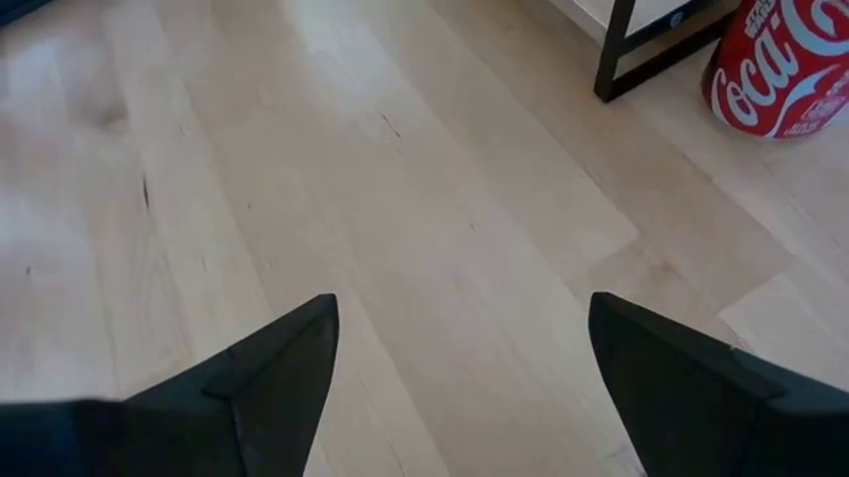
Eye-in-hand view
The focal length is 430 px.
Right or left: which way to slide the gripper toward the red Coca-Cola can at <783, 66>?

right

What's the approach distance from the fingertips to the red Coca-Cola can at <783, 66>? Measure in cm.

10.5

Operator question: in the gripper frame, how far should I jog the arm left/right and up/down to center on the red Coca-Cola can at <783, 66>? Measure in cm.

right: 14.6 and up: 6.0

